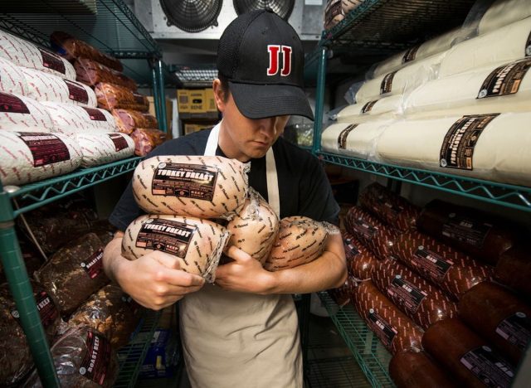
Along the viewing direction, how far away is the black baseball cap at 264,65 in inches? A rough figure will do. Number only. 24
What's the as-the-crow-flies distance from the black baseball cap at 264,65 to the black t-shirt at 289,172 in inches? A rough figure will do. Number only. 11
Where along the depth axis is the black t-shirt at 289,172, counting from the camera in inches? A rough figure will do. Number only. 31
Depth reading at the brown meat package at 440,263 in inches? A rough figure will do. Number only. 32
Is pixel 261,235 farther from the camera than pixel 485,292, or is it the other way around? pixel 485,292
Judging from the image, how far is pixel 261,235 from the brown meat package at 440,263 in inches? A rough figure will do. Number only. 23
